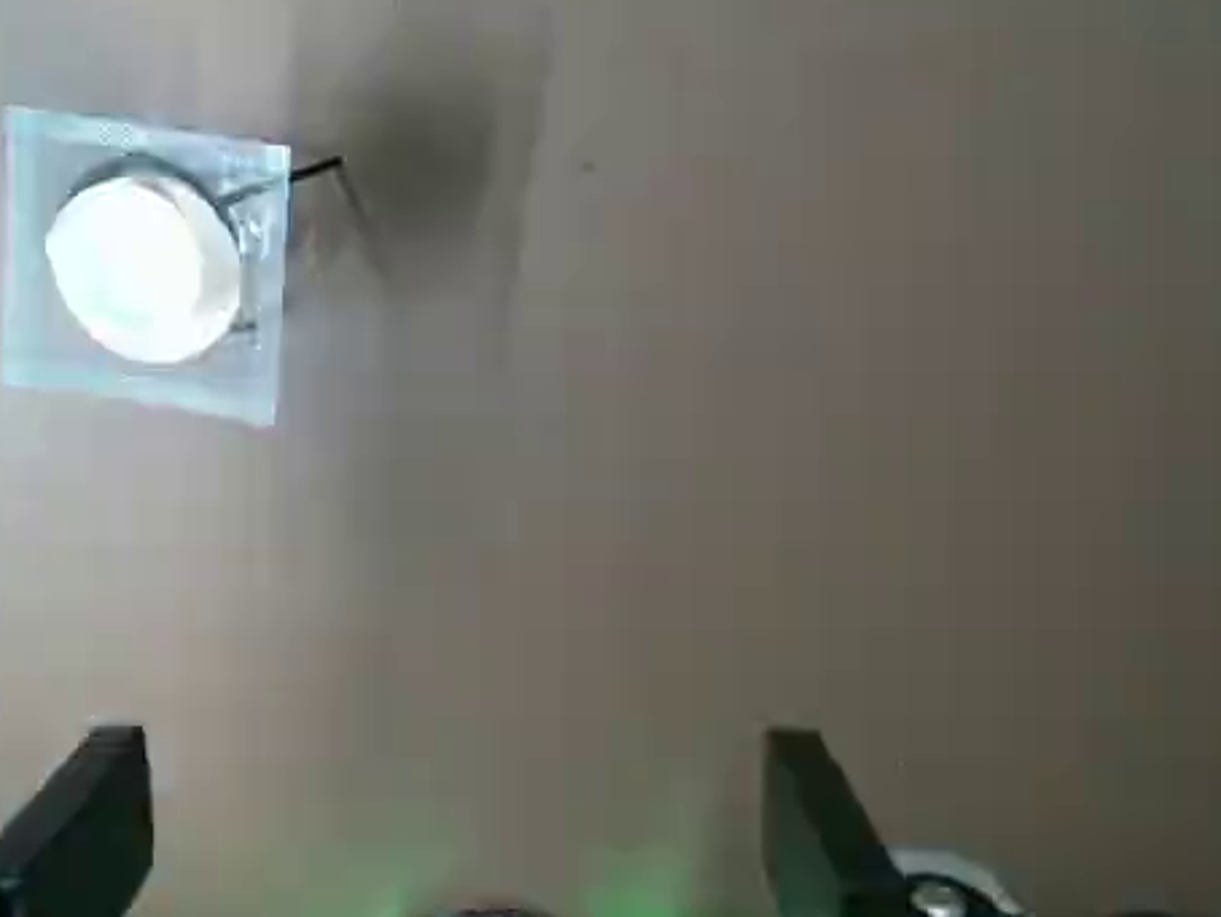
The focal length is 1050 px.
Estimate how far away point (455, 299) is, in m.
0.584
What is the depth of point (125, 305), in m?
0.456
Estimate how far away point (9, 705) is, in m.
0.675
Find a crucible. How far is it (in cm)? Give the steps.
Pixel: (146, 264)
Edge pixels: (52, 270), (240, 270)
Apparent size = 240 - 52 = 188 px
Real size: about 8.3 cm
Distance from the camera = focal length * real size / apparent size = 1050 * 8.3 / 188 = 46.4 cm
